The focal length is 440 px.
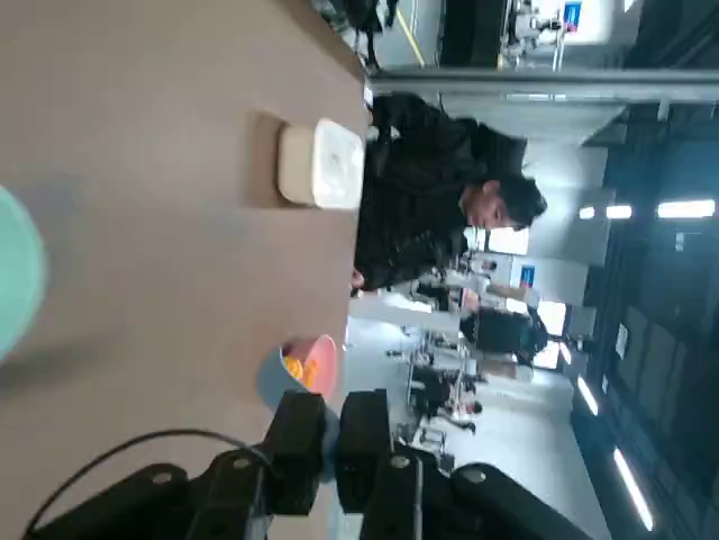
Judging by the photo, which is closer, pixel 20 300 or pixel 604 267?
pixel 20 300

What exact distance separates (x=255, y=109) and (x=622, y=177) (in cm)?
863.8

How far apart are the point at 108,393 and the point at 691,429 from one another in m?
6.182

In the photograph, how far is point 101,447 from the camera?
37.6cm

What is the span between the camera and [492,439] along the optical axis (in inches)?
292.40

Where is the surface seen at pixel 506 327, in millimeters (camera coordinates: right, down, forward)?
(784, 292, 2379)

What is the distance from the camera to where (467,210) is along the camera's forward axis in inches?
64.75

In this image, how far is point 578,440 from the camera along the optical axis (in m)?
7.219

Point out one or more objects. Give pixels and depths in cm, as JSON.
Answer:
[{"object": "person", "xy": [421, 197], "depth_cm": 155.7}]

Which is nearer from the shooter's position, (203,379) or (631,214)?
(203,379)

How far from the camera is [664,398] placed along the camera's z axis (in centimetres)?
558.2

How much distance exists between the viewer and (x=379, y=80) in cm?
92.7

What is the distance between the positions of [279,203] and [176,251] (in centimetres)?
21.4

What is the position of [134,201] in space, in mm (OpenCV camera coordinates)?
(-198, -63, 374)

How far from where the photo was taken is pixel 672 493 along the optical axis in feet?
16.188

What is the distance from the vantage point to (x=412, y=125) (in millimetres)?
1537

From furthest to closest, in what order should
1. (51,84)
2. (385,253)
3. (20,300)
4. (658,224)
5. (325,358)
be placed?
(658,224)
(385,253)
(325,358)
(51,84)
(20,300)

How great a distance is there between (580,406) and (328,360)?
25.889 feet
